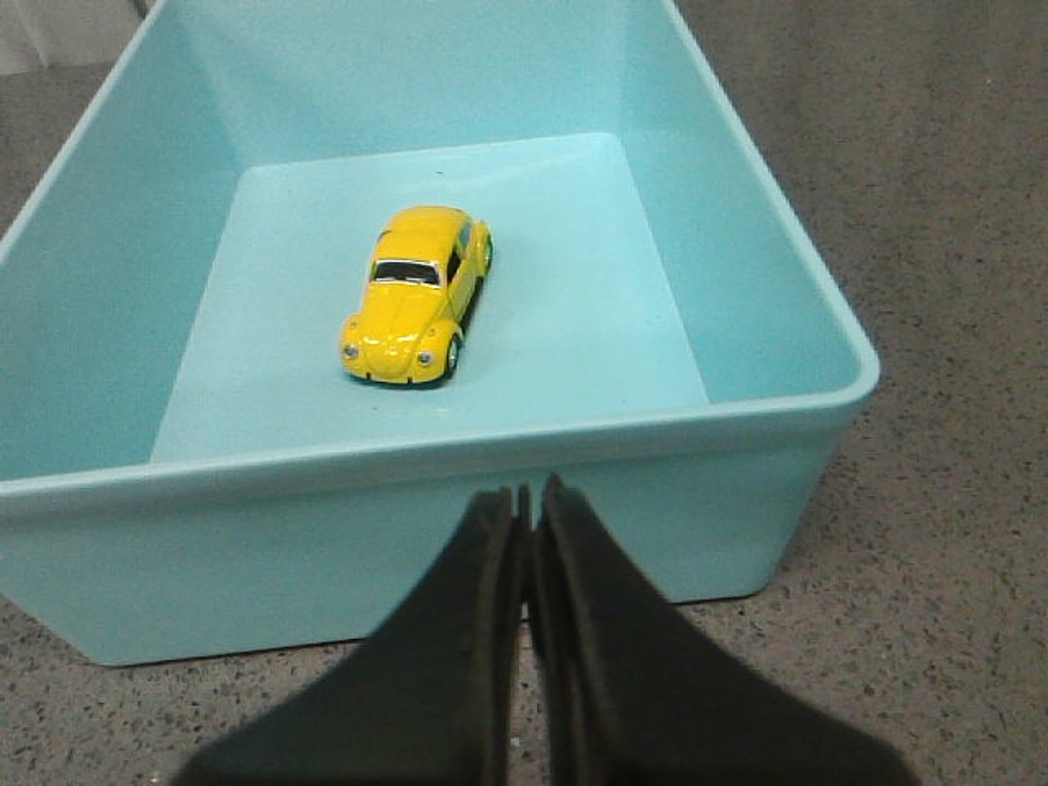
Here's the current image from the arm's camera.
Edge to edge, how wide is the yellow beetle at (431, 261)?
roughly 0.043 meters
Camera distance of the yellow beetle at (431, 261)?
roughly 0.330 meters
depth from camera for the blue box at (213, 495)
roughly 0.188 meters
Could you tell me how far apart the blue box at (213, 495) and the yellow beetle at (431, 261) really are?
roughly 0.162 meters
